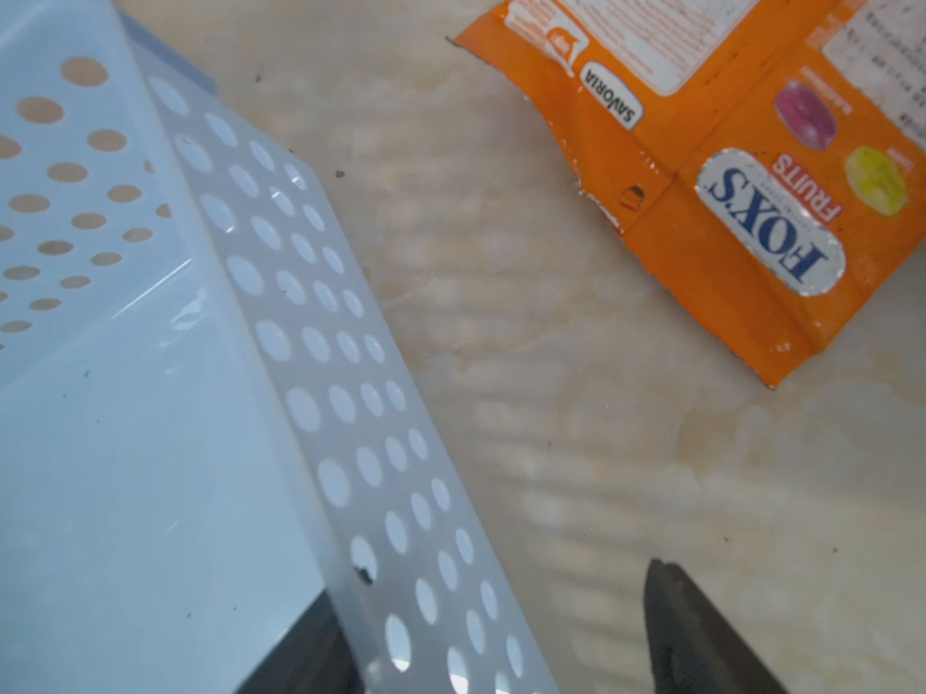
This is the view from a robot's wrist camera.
Q1. If the gripper were to line up with the orange bag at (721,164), would it shift left or right?
A: left
B: right
A1. B

Q2. Robot self-check: advance 10 cm in gripper direction; still short of the orange bag?
A: No
B: Yes
A2. A

Q3. Along the tool's up/down axis, how far is the orange bag from the gripper's pointing line?
A: up by 6.2 cm
B: down by 6.2 cm
A3. A

